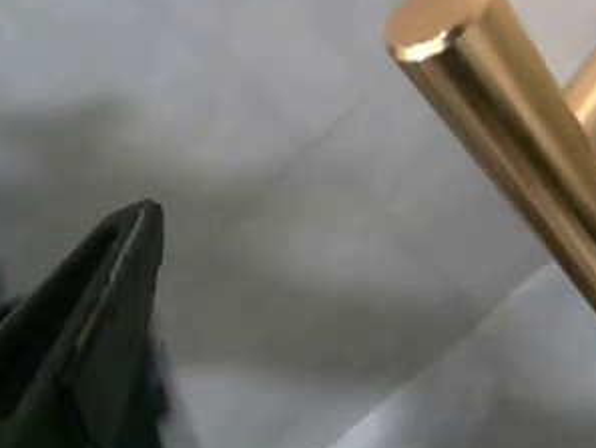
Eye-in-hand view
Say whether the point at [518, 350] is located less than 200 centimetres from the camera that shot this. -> Yes.
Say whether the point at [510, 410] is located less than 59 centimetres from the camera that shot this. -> No.
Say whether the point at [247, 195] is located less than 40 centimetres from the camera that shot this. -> No.
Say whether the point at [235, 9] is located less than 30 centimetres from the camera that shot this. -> No.
